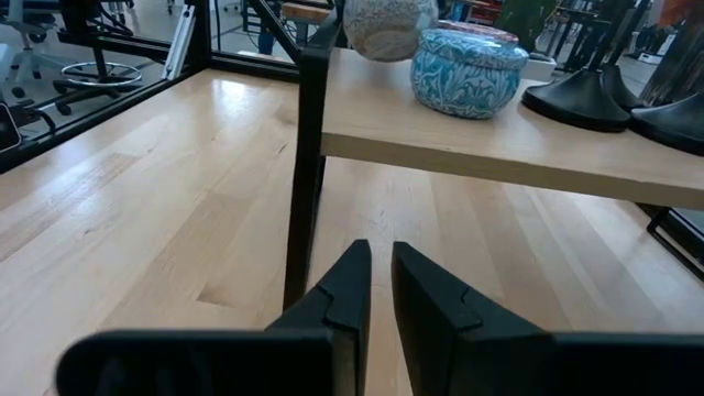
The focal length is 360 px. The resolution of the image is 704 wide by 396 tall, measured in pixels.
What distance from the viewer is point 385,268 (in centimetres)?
29.7

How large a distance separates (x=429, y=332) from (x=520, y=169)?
117 millimetres

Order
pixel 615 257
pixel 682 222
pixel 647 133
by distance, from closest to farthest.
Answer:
1. pixel 647 133
2. pixel 615 257
3. pixel 682 222

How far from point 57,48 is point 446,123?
3.380m

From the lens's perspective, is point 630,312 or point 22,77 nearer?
point 630,312

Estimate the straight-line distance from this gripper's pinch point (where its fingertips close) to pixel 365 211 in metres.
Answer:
0.255

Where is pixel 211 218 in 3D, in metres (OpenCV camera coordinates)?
(-0.125, 0.018, 0.319)

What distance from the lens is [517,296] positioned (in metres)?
0.292

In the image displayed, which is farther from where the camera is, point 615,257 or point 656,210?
point 656,210

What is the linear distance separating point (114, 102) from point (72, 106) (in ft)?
7.380

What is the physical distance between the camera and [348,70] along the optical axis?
248 mm

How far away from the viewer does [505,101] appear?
0.653ft

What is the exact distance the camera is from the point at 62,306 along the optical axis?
225 millimetres

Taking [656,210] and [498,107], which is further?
[656,210]

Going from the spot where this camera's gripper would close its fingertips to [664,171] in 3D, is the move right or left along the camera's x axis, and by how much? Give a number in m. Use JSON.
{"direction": "right", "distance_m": 0.149}

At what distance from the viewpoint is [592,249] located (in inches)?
14.38

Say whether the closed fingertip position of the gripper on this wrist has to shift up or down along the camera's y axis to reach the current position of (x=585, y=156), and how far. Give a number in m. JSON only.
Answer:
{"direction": "up", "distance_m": 0.039}

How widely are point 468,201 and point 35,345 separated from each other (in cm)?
38.5

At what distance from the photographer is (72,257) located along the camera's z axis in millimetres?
258

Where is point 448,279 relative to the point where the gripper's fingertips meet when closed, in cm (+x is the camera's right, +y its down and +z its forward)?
(1.1, 0.0, -3.1)

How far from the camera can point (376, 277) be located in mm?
287

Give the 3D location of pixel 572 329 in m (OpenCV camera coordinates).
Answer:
(0.170, 0.101, 0.271)

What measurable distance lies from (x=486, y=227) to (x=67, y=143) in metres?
0.466

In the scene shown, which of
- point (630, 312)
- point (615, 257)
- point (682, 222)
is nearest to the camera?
point (630, 312)

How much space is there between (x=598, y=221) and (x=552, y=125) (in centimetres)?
26.7

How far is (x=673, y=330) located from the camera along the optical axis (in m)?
0.285

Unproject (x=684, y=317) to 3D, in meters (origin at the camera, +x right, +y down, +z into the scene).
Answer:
(0.283, 0.101, 0.299)
